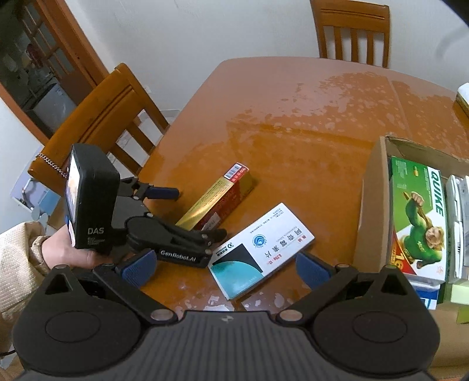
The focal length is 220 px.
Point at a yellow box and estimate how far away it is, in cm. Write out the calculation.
Pixel: (218, 200)
Endpoints: (206, 191), (230, 213)
Size in pixels = √((230 - 206)² + (213 - 191)²) = 33 px
Real size ≈ 4.4 cm
Depth = focal length × real size / size in pixels = 220 × 4.4 / 33 = 29.3 cm
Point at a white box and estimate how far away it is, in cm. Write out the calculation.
Pixel: (264, 248)
Endpoints: (216, 282), (300, 220)
Size in pixels = √((300 - 216)² + (282 - 220)²) = 104 px
Real size ≈ 11.7 cm
Depth = focal length × real size / size in pixels = 220 × 11.7 / 104 = 24.8 cm
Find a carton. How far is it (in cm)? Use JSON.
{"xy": [370, 211], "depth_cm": 17.3}
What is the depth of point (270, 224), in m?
0.25
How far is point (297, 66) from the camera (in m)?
0.46
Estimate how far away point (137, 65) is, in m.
1.36
